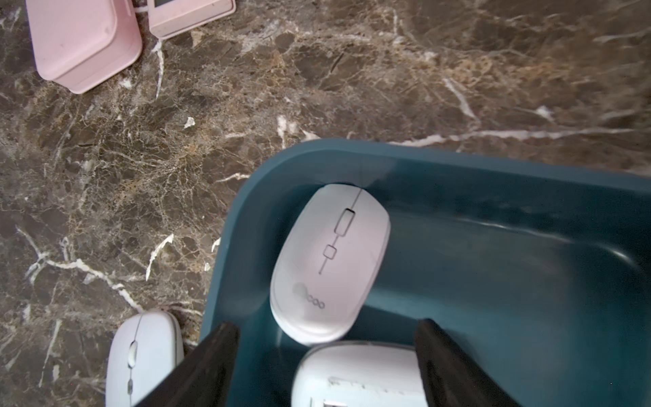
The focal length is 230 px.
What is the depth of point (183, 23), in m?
0.201
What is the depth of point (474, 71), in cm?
15.9
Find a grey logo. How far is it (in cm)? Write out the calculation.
Pixel: (300, 292)
Endpoints: (293, 285), (325, 306)
Size in pixels = √((325 - 293)² + (306 - 285)²) = 38 px
Physical size ≈ 2.1 cm
Depth = focal length × physical size / size in pixels = 230 × 2.1 / 38 = 12.7 cm
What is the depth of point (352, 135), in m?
0.171
